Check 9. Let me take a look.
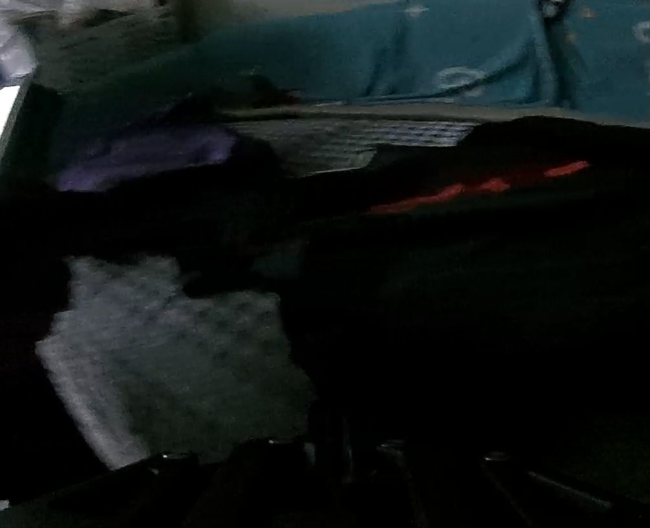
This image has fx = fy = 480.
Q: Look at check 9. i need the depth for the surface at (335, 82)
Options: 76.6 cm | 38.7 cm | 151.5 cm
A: 76.6 cm
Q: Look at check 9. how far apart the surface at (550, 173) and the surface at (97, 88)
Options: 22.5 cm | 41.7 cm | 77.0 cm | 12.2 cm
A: 77.0 cm
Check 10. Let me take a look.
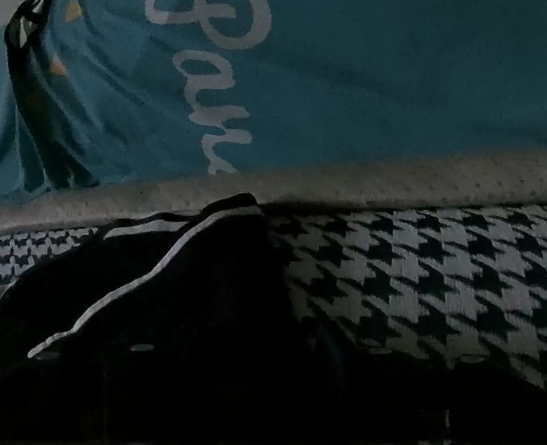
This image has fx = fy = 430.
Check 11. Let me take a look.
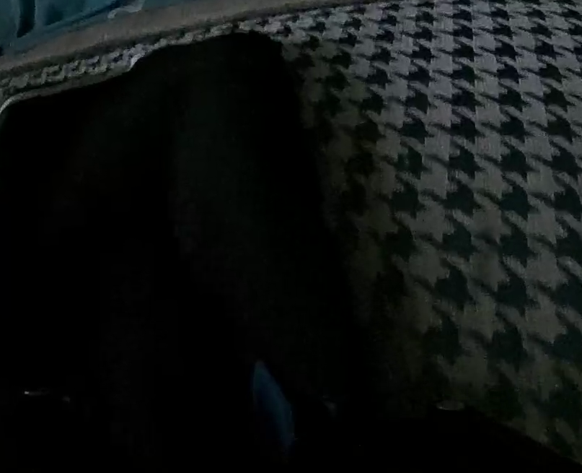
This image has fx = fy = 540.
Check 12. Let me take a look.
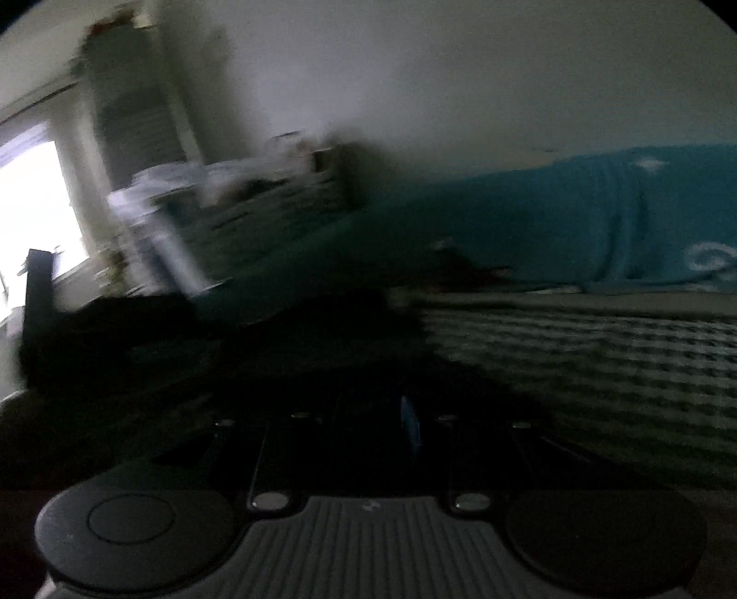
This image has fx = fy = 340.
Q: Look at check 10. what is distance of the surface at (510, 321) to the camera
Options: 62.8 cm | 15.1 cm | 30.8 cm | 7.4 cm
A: 15.1 cm
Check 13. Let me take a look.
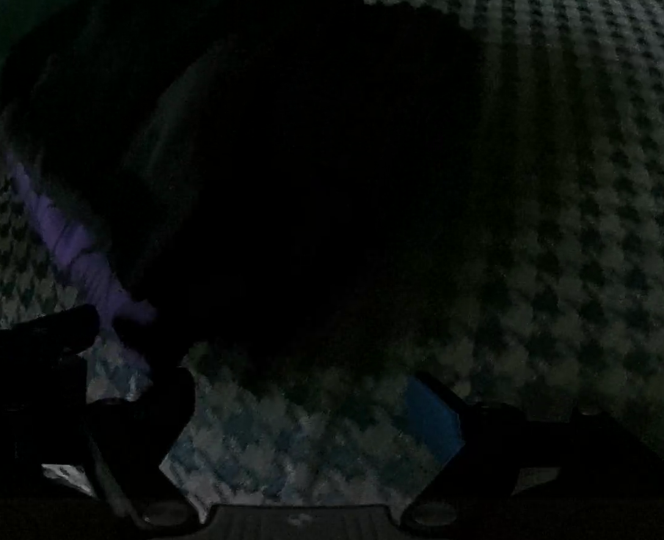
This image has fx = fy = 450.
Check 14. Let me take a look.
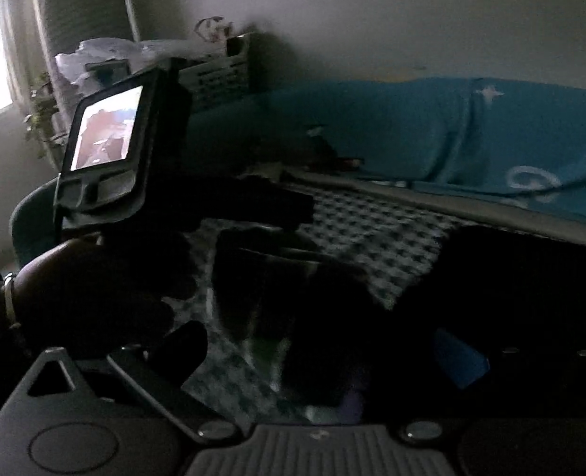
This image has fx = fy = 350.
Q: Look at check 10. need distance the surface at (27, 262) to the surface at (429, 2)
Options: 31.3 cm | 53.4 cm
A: 31.3 cm
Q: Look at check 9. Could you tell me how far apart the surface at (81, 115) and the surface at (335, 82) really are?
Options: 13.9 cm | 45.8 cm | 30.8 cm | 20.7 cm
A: 45.8 cm
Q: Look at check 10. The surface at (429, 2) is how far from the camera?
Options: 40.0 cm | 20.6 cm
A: 20.6 cm
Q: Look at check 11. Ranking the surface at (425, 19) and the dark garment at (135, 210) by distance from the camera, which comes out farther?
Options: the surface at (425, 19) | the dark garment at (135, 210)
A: the surface at (425, 19)
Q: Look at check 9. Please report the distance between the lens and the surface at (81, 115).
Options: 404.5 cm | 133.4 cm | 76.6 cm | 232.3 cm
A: 76.6 cm
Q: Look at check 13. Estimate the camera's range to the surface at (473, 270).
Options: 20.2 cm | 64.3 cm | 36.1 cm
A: 20.2 cm
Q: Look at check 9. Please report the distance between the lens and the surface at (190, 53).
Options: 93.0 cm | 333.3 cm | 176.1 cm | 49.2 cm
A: 93.0 cm
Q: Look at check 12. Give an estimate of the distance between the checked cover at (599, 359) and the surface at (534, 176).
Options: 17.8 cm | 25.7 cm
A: 25.7 cm
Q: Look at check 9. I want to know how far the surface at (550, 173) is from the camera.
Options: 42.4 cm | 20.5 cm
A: 42.4 cm
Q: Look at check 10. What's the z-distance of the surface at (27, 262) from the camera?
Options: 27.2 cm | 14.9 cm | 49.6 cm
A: 27.2 cm
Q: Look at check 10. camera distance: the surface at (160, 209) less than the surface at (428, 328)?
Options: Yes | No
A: No
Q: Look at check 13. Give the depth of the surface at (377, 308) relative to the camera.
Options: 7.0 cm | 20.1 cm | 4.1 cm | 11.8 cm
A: 20.1 cm
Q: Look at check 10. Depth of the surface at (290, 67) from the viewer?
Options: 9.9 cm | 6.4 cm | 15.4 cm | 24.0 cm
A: 24.0 cm
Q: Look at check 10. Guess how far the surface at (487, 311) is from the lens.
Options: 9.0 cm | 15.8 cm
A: 15.8 cm
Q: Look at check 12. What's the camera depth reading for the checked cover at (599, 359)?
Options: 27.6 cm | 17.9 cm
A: 27.6 cm
